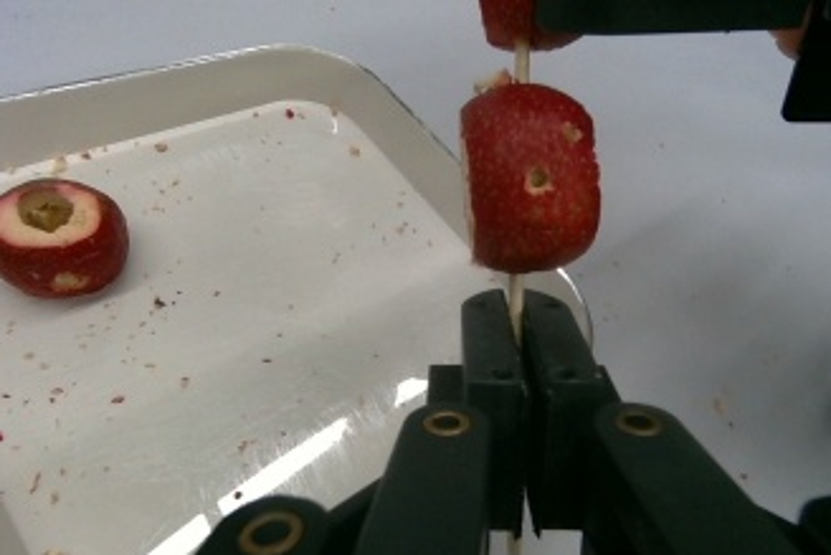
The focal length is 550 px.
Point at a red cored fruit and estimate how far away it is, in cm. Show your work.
Position in the image: (51, 234)
Edge pixels: (53, 181), (53, 297)
Apparent size = 297 - 181 = 116 px
True size ≈ 2.8 cm
Depth = focal length * true size / apparent size = 550 * 2.8 / 116 = 13.3 cm
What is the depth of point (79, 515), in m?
0.111
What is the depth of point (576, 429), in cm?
7.3
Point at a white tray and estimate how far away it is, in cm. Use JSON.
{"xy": [183, 394], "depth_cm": 13.0}
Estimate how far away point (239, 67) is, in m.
0.179
